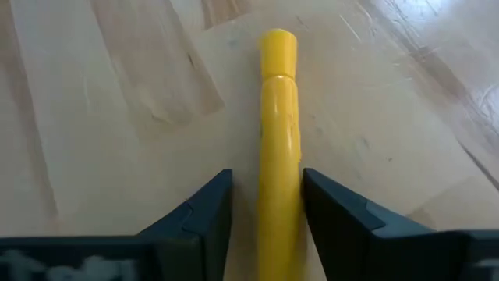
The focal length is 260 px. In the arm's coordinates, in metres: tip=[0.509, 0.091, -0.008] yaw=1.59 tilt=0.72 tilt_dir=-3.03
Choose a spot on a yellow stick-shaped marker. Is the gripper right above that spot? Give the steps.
Yellow stick-shaped marker: at (278, 133)
Going straight down, the gripper lands at: (272, 181)
Offset right in the image ≈ 0.002 m
Offset up in the image ≈ 0.016 m
Image right, in the arm's axes = (cos(yaw), sin(yaw)) = (cos(1.59), sin(1.59)) = (-0.019, 1.000)
Image up, in the arm's axes = (-sin(yaw), cos(yaw)) = (-1.000, -0.019)
Move = offset right × image right + offset up × image up = 0.002 × (-0.019, 1.000) + 0.016 × (-1.000, -0.019) = (-0.016, 0.002) m
New position = tip + move = (0.509, 0.091) + (-0.016, 0.002) = (0.493, 0.093) m
Distance to move = √((-0.016)² + 0.002²) = 0.016 m
Lined up (within 0.02 m)? 0.016 < 0.02, so yes
